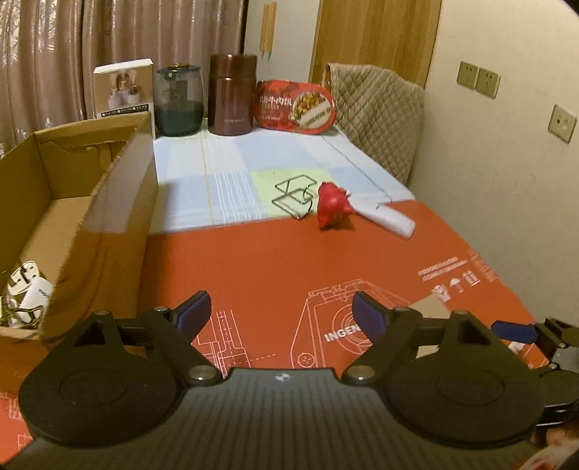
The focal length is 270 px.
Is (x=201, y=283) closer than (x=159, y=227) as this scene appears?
Yes

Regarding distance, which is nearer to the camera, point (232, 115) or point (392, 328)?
point (392, 328)

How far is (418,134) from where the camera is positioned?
3.018ft

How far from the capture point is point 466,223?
0.806 m

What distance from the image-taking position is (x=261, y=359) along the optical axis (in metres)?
0.212

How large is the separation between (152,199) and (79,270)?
0.245 metres

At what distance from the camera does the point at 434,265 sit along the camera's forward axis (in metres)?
0.326

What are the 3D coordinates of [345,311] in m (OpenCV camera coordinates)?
(0.064, 0.084, 0.261)

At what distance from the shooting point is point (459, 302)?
27.5cm

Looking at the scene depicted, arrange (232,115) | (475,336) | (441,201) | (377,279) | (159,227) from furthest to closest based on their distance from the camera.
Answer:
(441,201) > (232,115) > (159,227) > (377,279) > (475,336)

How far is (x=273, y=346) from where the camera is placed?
223 millimetres

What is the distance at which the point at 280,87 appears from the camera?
600 mm

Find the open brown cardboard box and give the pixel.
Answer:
(83, 203)

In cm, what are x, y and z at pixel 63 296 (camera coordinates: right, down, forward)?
(-10.8, 3.3, 9.8)

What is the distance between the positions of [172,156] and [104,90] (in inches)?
8.57

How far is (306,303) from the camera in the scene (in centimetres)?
26.5

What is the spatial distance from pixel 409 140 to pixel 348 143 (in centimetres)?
38.8

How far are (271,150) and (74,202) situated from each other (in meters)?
0.394
